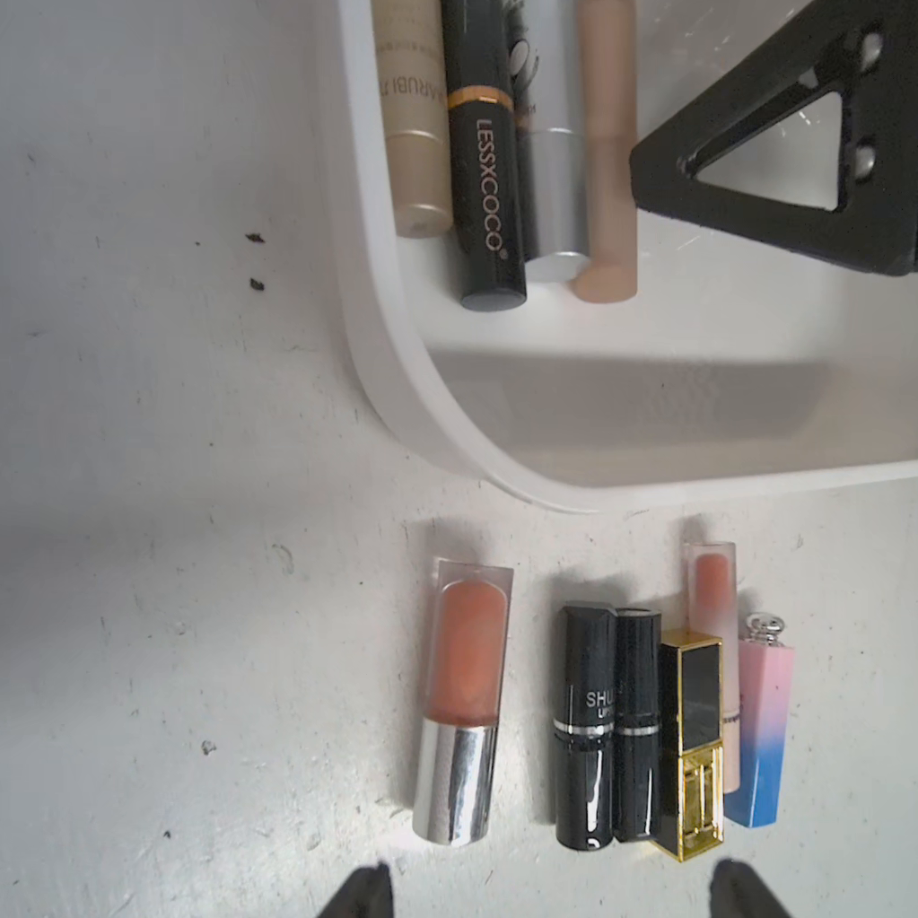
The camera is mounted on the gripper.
If this image loads line by line from the top down, which of the lipstick at (x=473, y=590) or the beige tube at (x=605, y=283) appears on screen first? -> the beige tube
Would the part of the shallow white tray at (x=778, y=372) survive a crop that discards the left half of the image? -> yes
In a coordinate system for this image where y increases upward, would the lipstick at (x=473, y=590) get a higher y value than the beige tube at (x=605, y=283)? -> no
If the camera pans steadily, which direction, left or right, keeps the beige tube at (x=605, y=283) in view the longest? -> right
